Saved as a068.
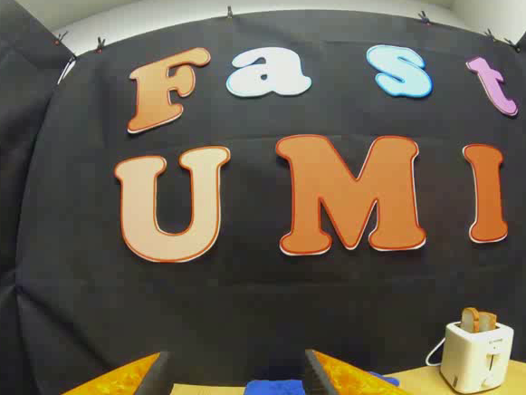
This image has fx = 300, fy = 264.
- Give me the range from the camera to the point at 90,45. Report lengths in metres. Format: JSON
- {"estimate_m": 0.991}
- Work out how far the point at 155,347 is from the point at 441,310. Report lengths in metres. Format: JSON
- {"estimate_m": 0.763}
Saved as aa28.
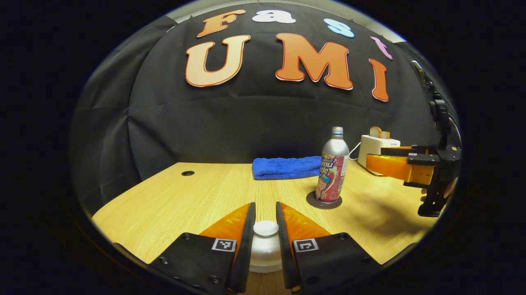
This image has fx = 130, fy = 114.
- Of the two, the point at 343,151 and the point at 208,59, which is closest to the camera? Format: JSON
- {"estimate": "point at 343,151"}
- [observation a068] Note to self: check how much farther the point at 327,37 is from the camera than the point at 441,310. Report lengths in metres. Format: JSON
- {"estimate_m": 0.221}
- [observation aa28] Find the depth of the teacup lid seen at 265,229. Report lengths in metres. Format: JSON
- {"estimate_m": 0.088}
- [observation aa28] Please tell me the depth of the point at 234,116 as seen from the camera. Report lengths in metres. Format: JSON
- {"estimate_m": 0.515}
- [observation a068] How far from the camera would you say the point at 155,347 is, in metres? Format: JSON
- {"estimate_m": 0.610}
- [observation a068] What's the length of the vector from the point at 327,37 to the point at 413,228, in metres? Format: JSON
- {"estimate_m": 0.724}
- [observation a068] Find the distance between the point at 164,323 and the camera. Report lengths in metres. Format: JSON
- {"estimate_m": 0.623}
